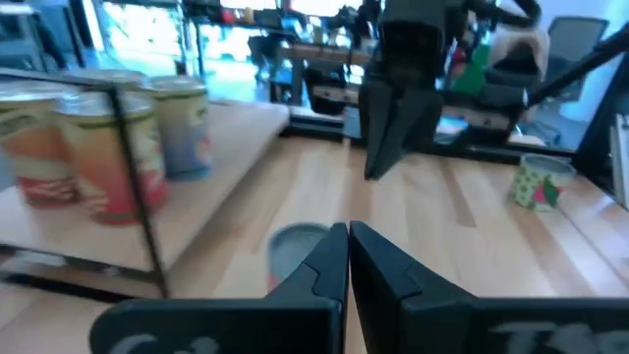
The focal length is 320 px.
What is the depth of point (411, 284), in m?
0.06
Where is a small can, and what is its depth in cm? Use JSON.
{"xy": [178, 91], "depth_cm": 30.2}
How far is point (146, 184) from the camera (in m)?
0.27
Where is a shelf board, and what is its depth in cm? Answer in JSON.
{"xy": [60, 231], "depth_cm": 26.0}
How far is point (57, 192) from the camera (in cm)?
27.8
